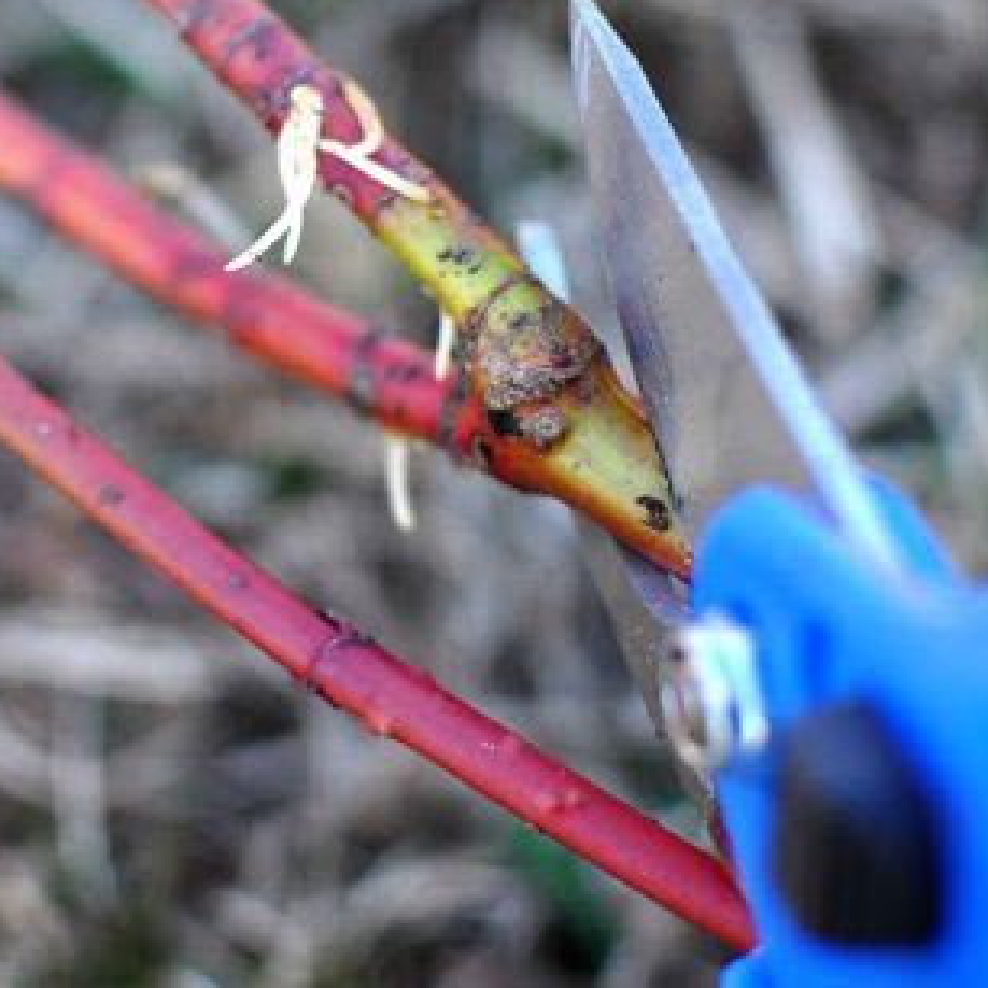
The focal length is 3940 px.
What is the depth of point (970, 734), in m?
0.259
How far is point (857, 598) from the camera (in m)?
0.274
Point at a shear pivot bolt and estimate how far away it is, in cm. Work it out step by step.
Pixel: (711, 692)
Edge pixels: (708, 618), (718, 770)
Apparent size = sqrt((718 - 708)^2 + (770 - 618)^2) = 152 px
True size: about 1.1 cm
Distance = focal length * true size / apparent size = 3940 * 1.1 / 152 = 28.5 cm
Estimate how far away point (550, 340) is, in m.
0.321
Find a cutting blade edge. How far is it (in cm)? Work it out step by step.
Pixel: (699, 311)
Edge pixels: (569, 8), (886, 569)
Apparent size = sqrt((886 - 569)^2 + (569 - 8)^2) = 644 px
True size: about 5.0 cm
Distance = focal length * true size / apparent size = 3940 * 5.0 / 644 = 30.6 cm
